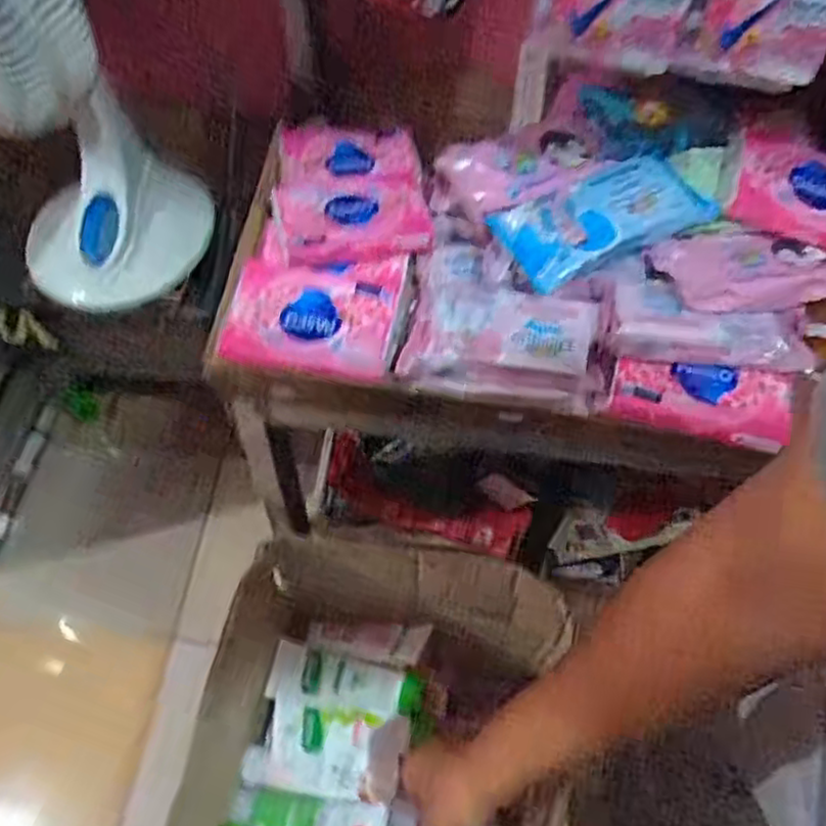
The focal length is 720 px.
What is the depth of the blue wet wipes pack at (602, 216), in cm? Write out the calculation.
Endpoints: (511, 258), (684, 180)
True span ≈ 18.5 cm
Span in pixels = √((684 - 511)² + (258 - 180)²) = 190 px
Distance from the camera = focal length · true span / span in pixels = 720 · 18.5 / 190 = 70.1 cm
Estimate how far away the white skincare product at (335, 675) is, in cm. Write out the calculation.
Endpoints: (271, 667), (423, 702)
True span ≈ 16.0 cm
Span in pixels = √((423 - 271)² + (702 - 667)²) = 156 px
Distance from the camera = focal length · true span / span in pixels = 720 · 16.0 / 156 = 73.8 cm
